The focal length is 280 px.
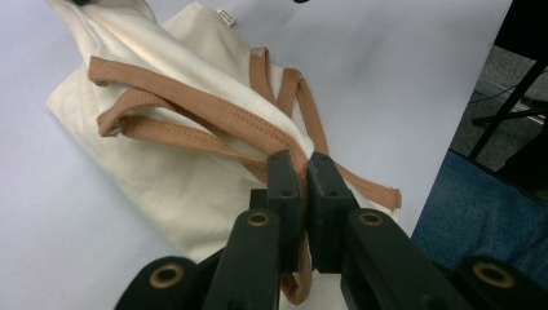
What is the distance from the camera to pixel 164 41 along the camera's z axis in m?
0.135

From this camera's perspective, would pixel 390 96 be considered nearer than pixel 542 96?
Yes

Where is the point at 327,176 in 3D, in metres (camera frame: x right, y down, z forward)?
(0.018, 0.007, 0.091)

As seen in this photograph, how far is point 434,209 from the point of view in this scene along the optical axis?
0.244 m

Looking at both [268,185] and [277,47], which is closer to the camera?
[268,185]

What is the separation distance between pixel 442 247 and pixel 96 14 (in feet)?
0.957

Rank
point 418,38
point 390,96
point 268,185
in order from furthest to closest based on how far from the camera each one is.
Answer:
point 418,38 → point 390,96 → point 268,185

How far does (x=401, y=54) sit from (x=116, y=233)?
0.816 ft

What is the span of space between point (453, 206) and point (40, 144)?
32.0 centimetres

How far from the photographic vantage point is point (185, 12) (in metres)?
0.216

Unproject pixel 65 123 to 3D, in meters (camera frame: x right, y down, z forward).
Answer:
(-0.139, -0.021, 0.186)

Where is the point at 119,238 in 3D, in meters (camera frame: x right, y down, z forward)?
(-0.088, 0.048, 0.159)

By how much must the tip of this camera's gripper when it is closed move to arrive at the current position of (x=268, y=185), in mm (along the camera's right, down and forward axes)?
(-11, 2, -29)

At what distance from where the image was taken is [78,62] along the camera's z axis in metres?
0.210

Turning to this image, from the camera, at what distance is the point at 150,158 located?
0.535 ft

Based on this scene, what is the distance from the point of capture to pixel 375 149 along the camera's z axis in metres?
0.195

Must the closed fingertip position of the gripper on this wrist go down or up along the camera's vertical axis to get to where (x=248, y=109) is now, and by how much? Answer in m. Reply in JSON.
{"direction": "up", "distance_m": 0.029}

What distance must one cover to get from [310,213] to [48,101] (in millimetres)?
207

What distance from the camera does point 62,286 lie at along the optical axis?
148mm

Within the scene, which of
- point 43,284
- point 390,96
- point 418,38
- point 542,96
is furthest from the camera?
point 542,96

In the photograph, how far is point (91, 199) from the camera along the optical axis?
16.8 centimetres

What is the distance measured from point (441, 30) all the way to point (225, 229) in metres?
0.255

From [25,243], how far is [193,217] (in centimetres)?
9.5

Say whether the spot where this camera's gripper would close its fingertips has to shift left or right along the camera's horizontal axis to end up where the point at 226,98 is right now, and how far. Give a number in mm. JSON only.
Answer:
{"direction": "left", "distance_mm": 31}

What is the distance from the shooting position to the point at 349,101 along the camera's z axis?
211mm

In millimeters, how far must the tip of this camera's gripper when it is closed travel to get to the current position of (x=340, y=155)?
86

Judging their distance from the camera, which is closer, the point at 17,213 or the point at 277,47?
the point at 17,213
